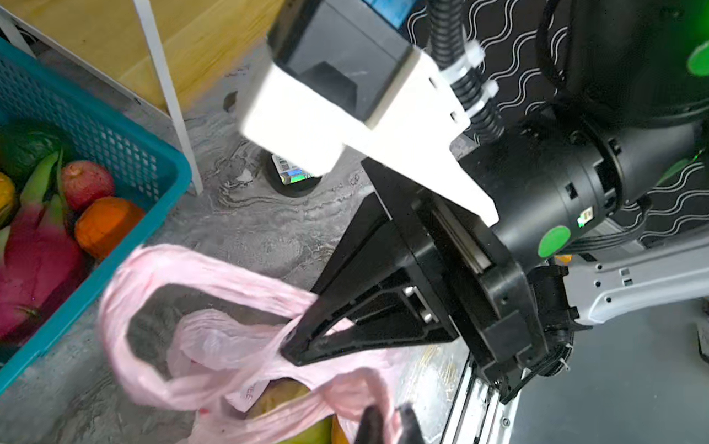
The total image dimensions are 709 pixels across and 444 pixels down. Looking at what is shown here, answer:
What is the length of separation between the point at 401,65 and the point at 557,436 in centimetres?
58.5

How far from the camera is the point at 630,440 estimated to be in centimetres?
52.1

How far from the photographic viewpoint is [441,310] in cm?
15.5

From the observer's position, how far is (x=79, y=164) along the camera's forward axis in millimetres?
449

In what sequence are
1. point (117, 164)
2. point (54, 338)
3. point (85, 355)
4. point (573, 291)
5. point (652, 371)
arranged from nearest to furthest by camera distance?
point (54, 338)
point (573, 291)
point (85, 355)
point (117, 164)
point (652, 371)

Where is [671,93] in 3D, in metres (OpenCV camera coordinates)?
(0.100, -0.038, 0.105)

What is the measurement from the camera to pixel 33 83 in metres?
0.434

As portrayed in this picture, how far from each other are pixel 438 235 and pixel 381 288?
1.18 inches

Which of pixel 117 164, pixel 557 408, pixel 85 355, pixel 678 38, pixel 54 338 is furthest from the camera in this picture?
pixel 557 408

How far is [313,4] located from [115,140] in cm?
43.4

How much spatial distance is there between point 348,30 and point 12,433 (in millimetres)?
497

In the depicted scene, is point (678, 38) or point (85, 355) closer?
point (678, 38)

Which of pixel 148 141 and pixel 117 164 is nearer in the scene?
pixel 148 141

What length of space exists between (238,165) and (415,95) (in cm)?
48.3

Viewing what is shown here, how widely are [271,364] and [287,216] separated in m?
0.359

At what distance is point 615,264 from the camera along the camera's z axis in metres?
0.372

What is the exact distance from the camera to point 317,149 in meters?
0.109

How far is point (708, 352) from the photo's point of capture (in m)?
0.590

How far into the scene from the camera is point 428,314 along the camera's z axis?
6.39 inches

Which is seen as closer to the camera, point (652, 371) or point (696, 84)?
point (696, 84)

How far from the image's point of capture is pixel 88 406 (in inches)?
16.22

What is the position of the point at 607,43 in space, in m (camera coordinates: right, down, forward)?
(0.078, -0.051, 0.104)

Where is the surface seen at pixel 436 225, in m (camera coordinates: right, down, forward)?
(0.033, 0.001, 0.144)
